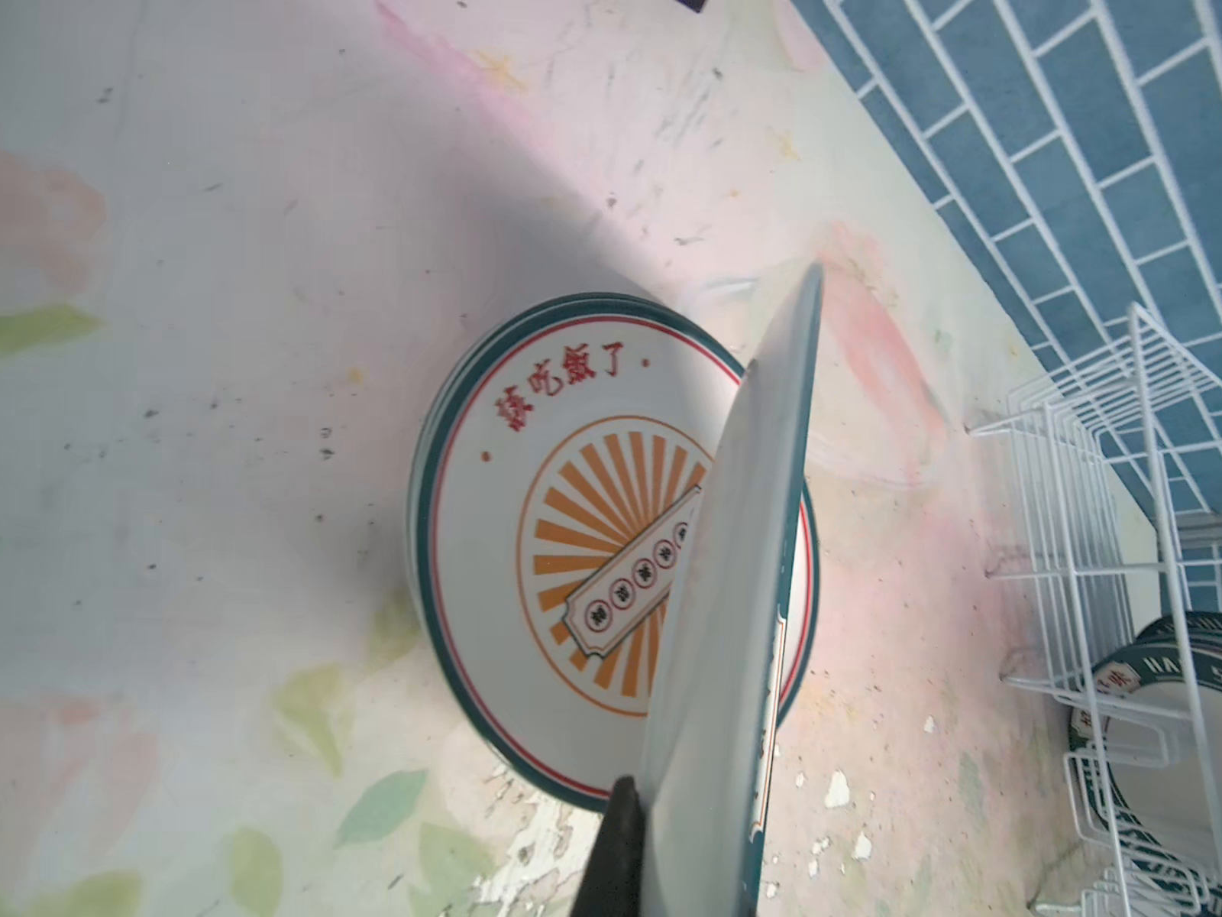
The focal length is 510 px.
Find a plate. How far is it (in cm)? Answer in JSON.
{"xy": [576, 422], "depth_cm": 18.9}
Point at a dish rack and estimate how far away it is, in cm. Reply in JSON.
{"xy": [1166, 399], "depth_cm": 58.5}
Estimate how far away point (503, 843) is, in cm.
18.0
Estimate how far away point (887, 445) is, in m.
0.357
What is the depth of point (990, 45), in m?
0.379
